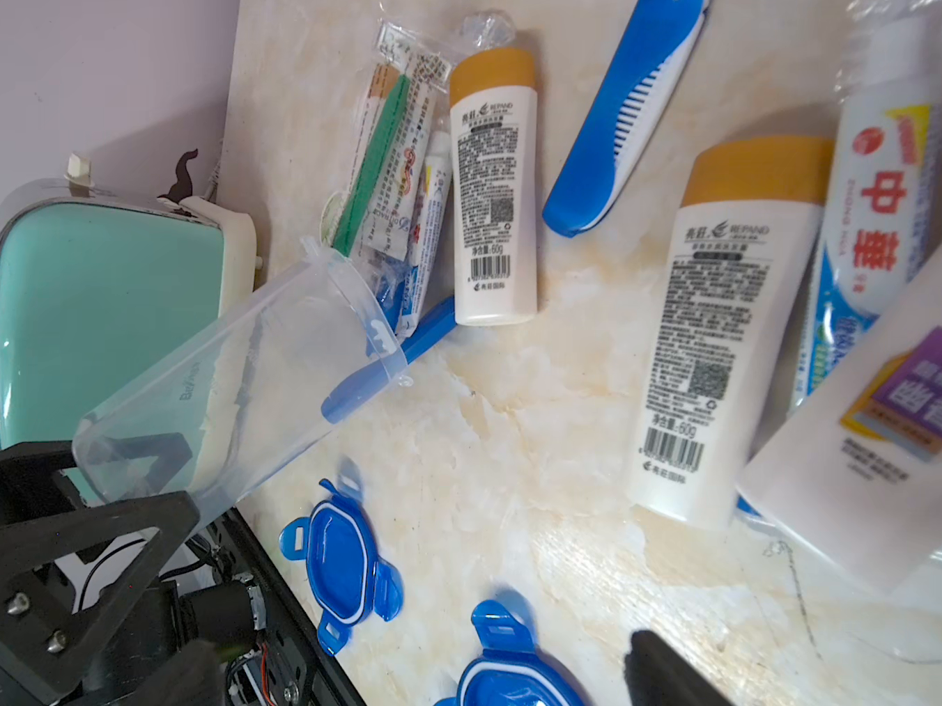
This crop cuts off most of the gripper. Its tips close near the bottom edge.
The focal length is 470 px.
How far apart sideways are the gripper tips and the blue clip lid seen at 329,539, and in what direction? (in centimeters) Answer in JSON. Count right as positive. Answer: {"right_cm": -7.4}
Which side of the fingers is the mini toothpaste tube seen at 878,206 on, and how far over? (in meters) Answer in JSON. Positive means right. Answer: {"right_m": 0.123}
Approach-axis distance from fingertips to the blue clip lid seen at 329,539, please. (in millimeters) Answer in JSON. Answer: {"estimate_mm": 218}
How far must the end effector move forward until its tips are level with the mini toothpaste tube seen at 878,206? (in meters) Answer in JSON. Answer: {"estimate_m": 0.074}
